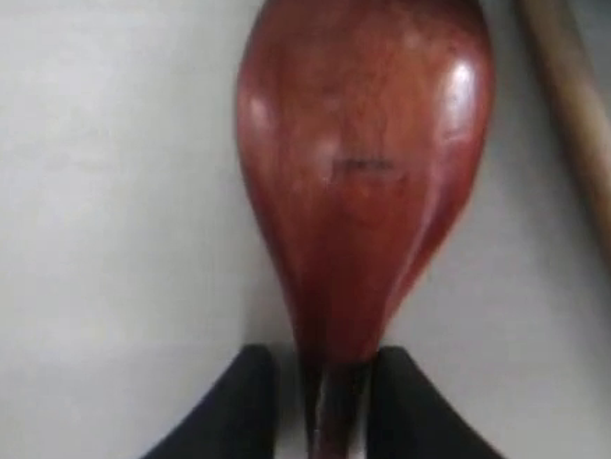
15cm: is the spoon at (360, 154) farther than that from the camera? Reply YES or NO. NO
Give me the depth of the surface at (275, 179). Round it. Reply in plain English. About 10cm from the camera.
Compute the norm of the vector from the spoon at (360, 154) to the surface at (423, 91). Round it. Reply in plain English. Approximately 1cm.
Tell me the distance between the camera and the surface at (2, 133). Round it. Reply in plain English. The camera is 10cm from the surface at (2, 133).
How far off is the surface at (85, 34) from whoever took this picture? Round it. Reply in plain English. 10cm, roughly.
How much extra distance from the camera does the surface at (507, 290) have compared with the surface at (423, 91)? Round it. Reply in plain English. The surface at (507, 290) sits 2cm further back.
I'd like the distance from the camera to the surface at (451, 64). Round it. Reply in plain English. I'd estimate 9cm.
